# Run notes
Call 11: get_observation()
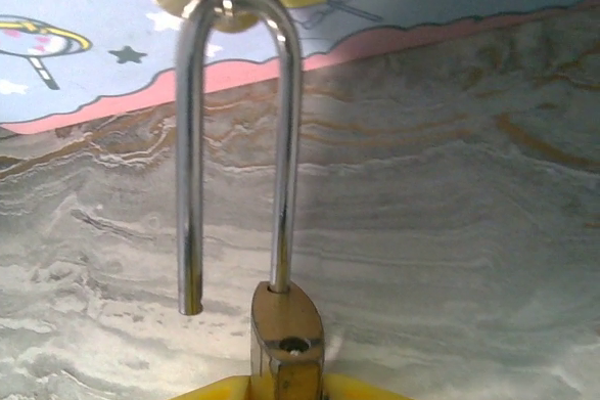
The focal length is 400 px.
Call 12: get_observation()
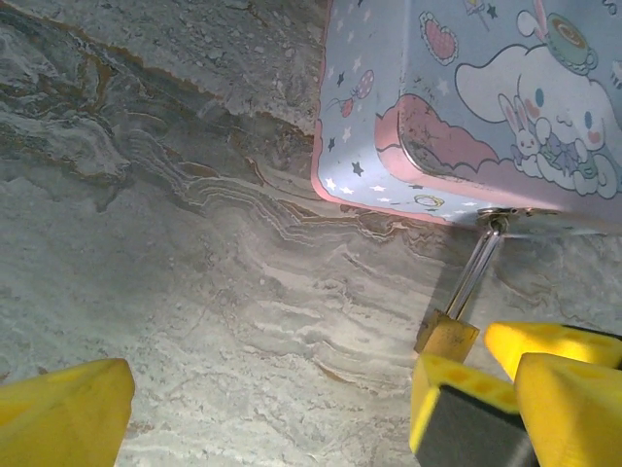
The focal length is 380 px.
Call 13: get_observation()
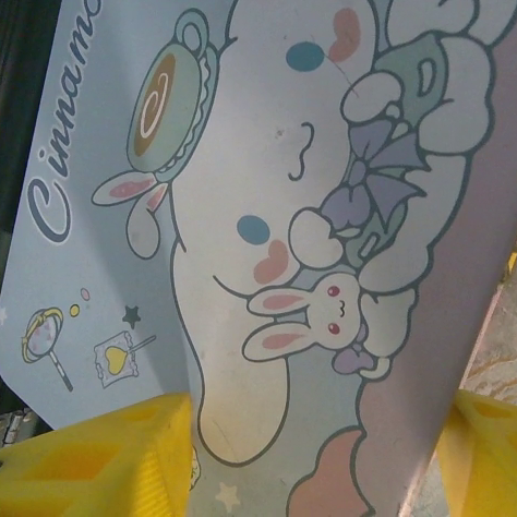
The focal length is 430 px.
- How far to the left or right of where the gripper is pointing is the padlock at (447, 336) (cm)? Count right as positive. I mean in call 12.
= 7.0
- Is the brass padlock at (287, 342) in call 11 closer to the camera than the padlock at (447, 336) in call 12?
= yes
